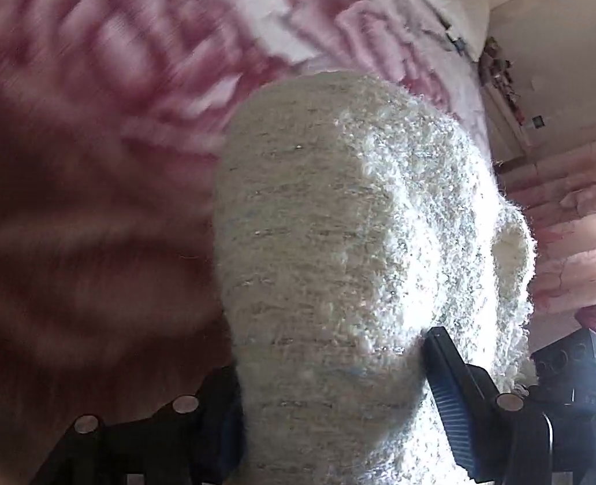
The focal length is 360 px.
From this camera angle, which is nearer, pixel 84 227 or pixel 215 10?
pixel 84 227

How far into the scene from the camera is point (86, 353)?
158mm

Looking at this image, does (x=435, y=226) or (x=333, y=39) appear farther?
(x=333, y=39)

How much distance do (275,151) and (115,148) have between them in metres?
0.151

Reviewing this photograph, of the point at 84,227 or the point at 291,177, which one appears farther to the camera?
the point at 84,227

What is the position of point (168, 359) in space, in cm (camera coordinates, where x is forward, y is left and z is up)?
(19.3, 8.0, -7.0)

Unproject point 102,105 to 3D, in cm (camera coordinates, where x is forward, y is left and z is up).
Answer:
(19.3, 13.3, 8.9)

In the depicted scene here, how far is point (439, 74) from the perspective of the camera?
657 mm

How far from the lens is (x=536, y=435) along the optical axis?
0.176ft

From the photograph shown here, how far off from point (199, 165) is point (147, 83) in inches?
3.00

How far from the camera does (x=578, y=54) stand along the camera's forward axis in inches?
42.67

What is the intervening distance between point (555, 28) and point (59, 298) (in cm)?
184.1

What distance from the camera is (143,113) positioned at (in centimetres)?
21.7

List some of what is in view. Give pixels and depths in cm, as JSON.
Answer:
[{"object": "flowered bedspread", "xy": [71, 78], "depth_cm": 17.4}, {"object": "cream sweater", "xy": [342, 252], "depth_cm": 9.4}]

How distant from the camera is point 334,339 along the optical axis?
3.43 inches

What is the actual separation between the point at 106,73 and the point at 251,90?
13.6 cm

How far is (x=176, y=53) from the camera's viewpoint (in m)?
0.243

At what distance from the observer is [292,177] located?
0.098 metres
